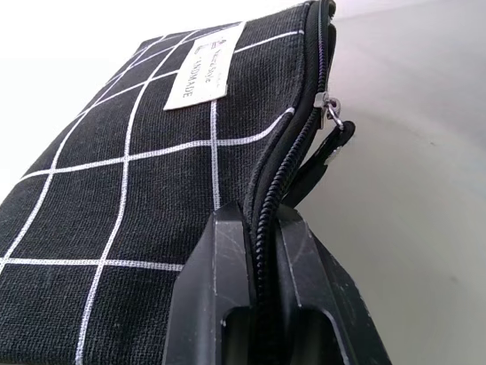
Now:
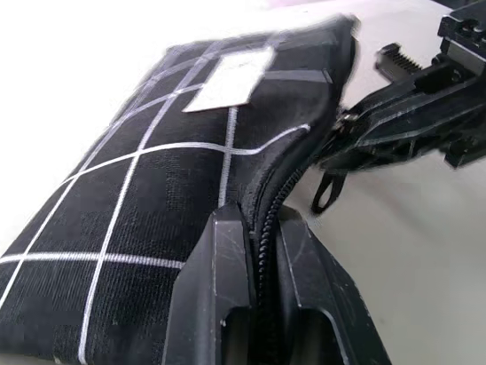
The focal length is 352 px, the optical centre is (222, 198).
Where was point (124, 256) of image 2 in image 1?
moved
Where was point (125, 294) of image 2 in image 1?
on the gripper
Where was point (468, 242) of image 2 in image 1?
out of view
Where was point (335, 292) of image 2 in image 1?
on the gripper
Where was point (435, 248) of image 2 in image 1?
out of view
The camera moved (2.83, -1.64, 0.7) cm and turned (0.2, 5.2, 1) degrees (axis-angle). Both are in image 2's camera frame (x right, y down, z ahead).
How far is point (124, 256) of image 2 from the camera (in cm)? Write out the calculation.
Match in image 1: it moved, so can't triangulate
Depth ~ 10.8 cm
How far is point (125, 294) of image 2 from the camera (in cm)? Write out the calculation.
Match in image 1: it moves with the camera, so can't triangulate
Depth ~ 10.2 cm
